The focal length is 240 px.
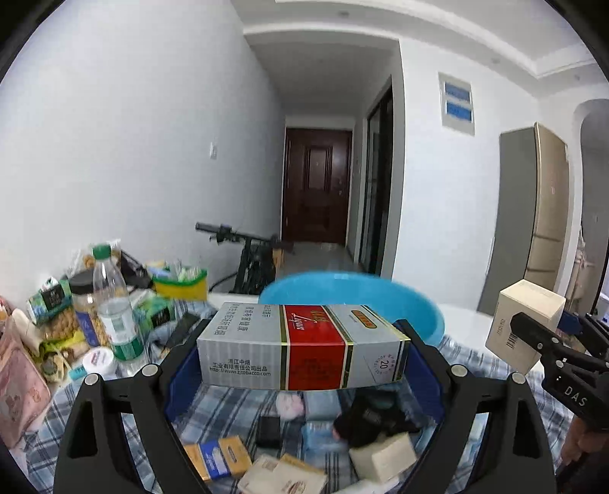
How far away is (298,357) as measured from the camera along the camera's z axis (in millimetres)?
81

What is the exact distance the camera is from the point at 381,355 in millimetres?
84

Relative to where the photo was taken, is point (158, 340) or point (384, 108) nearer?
point (158, 340)

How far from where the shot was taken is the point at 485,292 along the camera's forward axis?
1588 millimetres

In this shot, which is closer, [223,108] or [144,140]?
[144,140]

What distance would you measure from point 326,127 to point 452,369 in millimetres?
4425

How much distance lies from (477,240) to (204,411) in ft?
6.71

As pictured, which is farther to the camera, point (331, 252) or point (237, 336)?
point (331, 252)

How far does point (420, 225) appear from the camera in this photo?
1571mm

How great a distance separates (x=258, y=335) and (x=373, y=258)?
2.76 m

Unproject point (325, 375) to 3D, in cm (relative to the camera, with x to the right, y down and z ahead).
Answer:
(0.8, 5.1, 8.2)

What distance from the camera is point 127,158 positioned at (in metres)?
0.61

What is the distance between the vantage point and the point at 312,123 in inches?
152.63

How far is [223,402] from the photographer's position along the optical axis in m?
0.28

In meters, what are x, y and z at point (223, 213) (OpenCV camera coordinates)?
(-0.579, -0.243, 1.601)

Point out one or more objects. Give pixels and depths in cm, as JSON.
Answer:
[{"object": "blue basin", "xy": [427, 308], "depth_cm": 41.1}, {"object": "carton", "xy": [305, 344], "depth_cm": 8.2}, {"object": "checked cloth", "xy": [224, 403], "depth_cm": 27.3}]

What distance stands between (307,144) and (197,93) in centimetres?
325.4

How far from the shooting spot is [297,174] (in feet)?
13.58
